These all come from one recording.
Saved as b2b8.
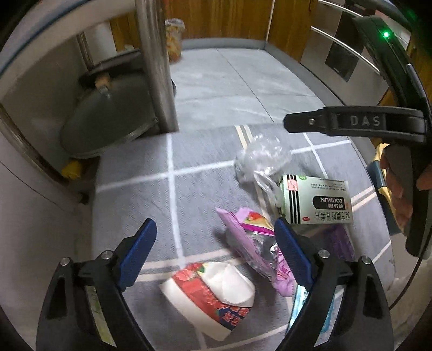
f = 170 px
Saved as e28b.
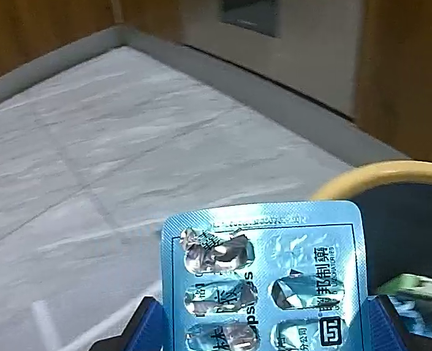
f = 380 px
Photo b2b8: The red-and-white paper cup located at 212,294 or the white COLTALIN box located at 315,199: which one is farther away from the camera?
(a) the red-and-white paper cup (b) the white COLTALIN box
b
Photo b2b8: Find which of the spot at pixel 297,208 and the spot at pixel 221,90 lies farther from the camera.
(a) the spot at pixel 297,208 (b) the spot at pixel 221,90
b
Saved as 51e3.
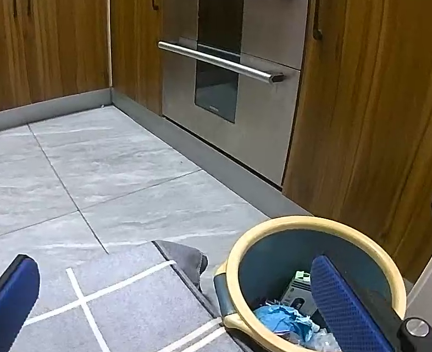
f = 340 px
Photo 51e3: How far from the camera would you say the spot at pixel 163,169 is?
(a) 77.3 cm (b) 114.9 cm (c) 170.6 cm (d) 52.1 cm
b
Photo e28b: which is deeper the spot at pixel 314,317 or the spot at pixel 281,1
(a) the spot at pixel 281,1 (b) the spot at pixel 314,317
a
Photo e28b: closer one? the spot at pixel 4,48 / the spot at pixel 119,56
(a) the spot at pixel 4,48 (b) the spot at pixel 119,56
a
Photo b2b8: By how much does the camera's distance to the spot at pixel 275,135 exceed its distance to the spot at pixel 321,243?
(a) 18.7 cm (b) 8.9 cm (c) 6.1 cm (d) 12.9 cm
b
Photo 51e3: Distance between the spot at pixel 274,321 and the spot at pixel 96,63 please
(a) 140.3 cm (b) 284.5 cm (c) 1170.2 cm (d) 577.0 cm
a
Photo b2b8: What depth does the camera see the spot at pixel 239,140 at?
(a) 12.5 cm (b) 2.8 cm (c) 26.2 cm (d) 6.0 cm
c
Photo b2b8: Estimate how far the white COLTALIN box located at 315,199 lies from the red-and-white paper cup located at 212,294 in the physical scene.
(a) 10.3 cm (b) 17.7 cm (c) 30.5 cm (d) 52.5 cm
b
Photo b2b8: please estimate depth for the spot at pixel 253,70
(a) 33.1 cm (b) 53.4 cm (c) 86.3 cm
c
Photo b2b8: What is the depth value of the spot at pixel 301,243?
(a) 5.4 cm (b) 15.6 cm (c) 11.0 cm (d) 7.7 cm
d
